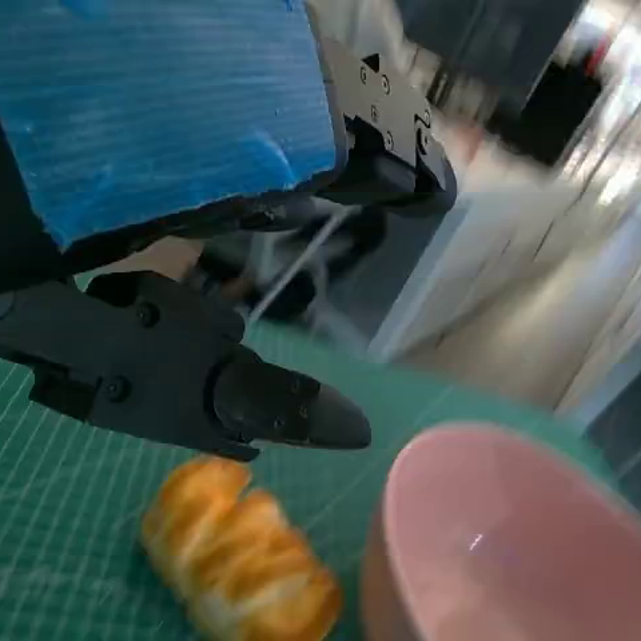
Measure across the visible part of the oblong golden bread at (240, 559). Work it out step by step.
Physical span ≈ 6.2 cm
Endpoints: (184, 604), (290, 522)
Apparent span = sqrt((290 - 184)^2 + (604 - 522)^2) = 134 px
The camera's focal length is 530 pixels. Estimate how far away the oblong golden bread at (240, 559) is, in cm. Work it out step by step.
Distance = focal length * physical span / apparent span = 530 * 6.2 / 134 = 24.5 cm
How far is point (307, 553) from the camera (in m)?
0.267
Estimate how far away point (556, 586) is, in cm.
31.9
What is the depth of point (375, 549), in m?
0.231
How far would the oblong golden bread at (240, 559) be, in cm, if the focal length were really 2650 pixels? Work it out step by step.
Distance = focal length * physical span / apparent span = 2650 * 6.2 / 134 = 122.6 cm
